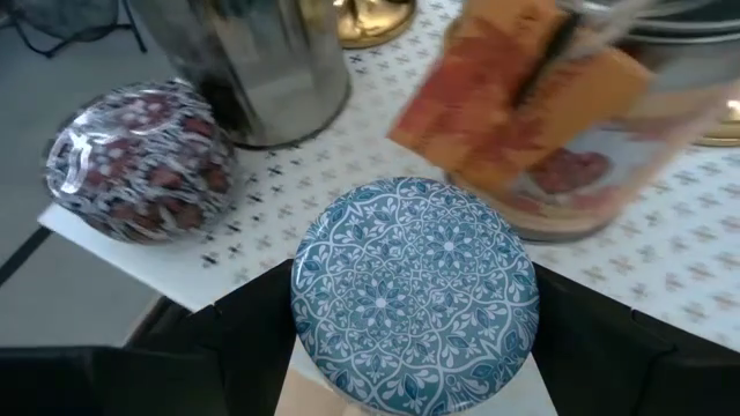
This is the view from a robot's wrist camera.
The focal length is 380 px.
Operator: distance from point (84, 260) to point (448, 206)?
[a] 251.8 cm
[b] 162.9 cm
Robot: b
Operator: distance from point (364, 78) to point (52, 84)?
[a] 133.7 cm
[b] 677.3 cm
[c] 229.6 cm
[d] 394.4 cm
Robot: c
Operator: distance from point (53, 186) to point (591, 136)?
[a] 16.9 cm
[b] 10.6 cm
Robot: a
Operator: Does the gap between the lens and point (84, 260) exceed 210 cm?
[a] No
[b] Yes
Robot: a
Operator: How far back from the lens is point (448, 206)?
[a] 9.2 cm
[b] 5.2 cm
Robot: a
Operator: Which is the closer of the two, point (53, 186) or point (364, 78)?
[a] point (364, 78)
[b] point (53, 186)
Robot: b
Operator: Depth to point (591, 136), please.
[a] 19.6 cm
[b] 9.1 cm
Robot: b
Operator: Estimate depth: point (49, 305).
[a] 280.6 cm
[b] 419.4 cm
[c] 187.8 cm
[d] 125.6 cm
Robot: d
